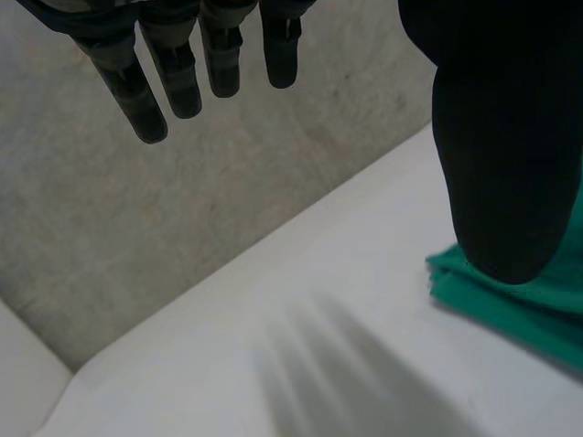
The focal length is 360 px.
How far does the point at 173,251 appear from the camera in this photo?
25.12 inches

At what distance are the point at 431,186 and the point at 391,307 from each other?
0.216 m

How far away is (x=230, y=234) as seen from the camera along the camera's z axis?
0.660 metres

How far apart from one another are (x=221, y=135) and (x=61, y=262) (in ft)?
1.124

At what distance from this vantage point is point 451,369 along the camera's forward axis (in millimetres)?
204

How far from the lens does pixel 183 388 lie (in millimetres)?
349

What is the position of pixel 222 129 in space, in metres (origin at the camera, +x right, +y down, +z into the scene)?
(-0.120, -0.156, 0.631)

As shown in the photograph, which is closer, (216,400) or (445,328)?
(445,328)

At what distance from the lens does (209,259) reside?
656 mm

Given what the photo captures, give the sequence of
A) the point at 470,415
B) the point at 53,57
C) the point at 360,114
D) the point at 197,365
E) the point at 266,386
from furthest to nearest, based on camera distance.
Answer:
1. the point at 360,114
2. the point at 53,57
3. the point at 197,365
4. the point at 266,386
5. the point at 470,415

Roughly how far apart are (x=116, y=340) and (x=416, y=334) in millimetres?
570

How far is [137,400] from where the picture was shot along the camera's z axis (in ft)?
1.236

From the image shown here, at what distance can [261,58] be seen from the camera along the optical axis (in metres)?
0.630

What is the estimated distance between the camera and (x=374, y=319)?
0.280 meters

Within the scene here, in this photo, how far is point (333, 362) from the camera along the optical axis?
263mm

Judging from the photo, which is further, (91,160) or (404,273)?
(91,160)

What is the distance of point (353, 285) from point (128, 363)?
351 mm

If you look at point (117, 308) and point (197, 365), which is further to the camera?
point (117, 308)

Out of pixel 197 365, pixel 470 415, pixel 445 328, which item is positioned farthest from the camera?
pixel 197 365

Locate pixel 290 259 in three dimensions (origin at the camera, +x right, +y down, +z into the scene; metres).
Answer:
(-0.001, 0.056, 0.497)

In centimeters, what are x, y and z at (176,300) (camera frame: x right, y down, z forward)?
(-20.6, 14.7, 64.2)

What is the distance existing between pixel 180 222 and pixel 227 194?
96mm

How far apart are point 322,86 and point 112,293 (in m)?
0.530
